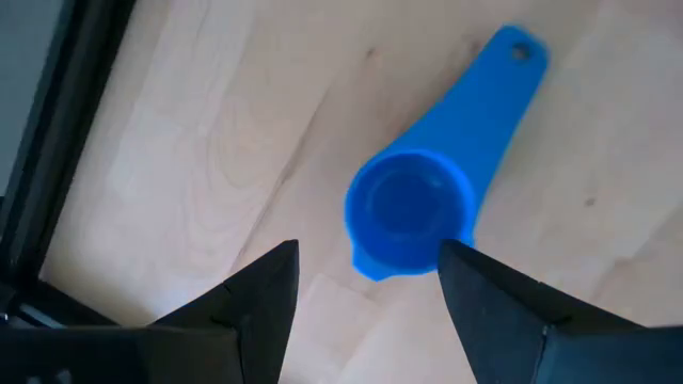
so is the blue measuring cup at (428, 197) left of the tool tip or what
No.

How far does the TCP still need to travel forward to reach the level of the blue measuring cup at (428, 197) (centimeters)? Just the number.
6.4

